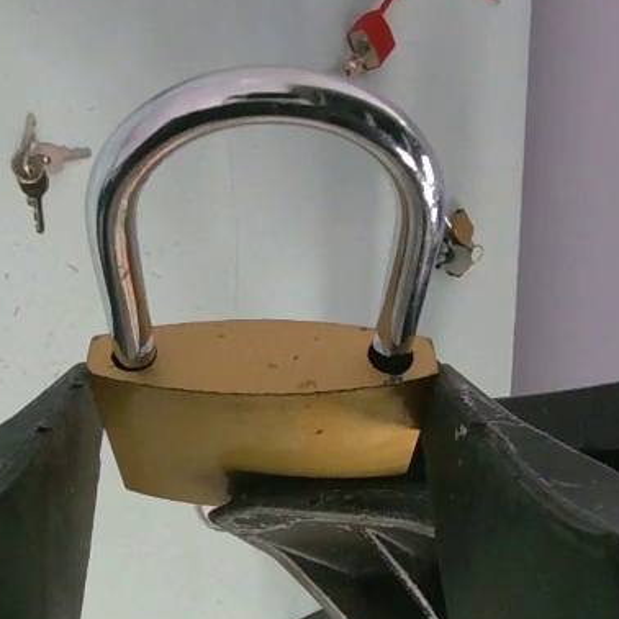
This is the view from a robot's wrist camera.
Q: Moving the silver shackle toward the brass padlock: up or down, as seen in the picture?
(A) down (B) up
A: A
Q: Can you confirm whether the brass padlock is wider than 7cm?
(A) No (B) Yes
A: A
